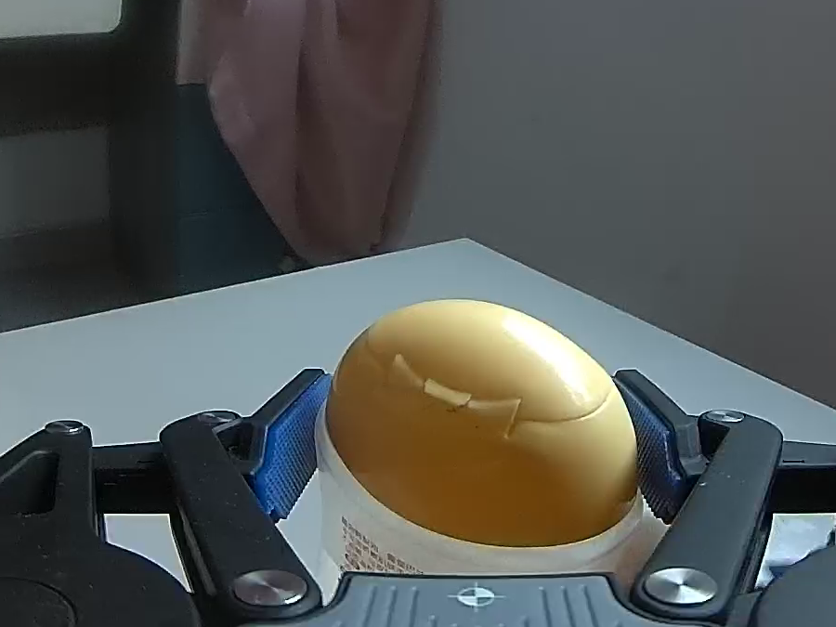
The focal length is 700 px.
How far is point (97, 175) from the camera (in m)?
1.448
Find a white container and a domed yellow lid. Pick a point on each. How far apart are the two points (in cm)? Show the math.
White container: pixel (365, 537), depth ≈ 10.9 cm
Domed yellow lid: pixel (468, 416), depth ≈ 10.8 cm
Difference in the image plane ≈ 2.9 cm
Depth difference = 10.9 - 10.8 = 0.1 cm
Straight-line distance = √(difference in the image plane² + depth difference²) = √(2.9² + 0.1²) = 2.9 cm
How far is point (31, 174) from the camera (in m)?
1.339
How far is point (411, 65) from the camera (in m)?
1.155
